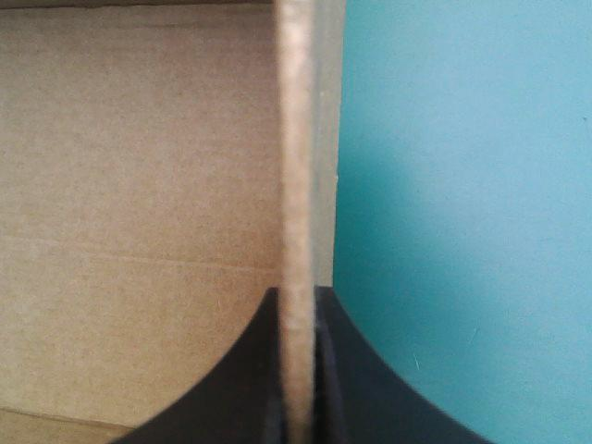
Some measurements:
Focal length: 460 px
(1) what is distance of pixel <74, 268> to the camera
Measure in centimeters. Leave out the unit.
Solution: 20.0
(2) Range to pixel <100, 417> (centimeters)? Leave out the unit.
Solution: 20.4
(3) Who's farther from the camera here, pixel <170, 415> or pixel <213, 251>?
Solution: pixel <213, 251>
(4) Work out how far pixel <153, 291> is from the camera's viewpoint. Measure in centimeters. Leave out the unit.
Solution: 19.4
